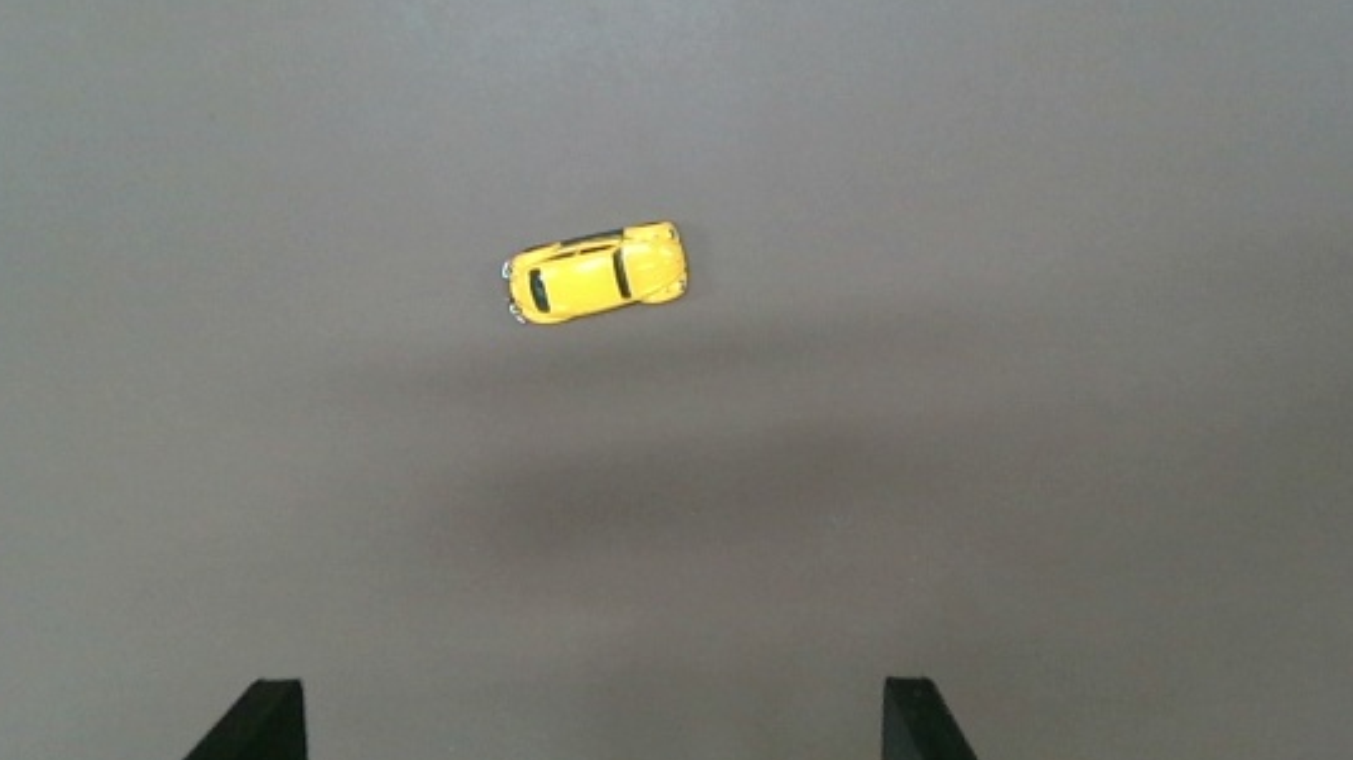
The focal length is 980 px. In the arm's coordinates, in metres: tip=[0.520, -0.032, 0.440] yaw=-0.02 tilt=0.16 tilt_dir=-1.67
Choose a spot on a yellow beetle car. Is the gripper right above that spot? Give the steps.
Yellow beetle car: at (614, 268)
Going straight down, the gripper lands at: (650, 255)
Offset right in the image: about -0.020 m
Offset up in the image: about -0.006 m
Image right, in the arm's axes = (cos(yaw), sin(yaw)) = (cos(-0.02), sin(-0.02)) = (1.000, -0.020)
Image up, in the arm's axes = (-sin(yaw), cos(yaw)) = (0.020, 1.000)
Move = offset right * image right + offset up * image up = -0.020 * (1.000, -0.020) + (-0.006) * (0.020, 1.000) = (-0.020, -0.006) m
New position = tip + move = (0.520, -0.032) + (-0.020, -0.006) = (0.500, -0.038) m
Distance to move = sqrt((-0.020)^2 + (-0.006)^2) = 0.021 m
Lined up (within 0.02 m)? 0.021 >= 0.02, so no
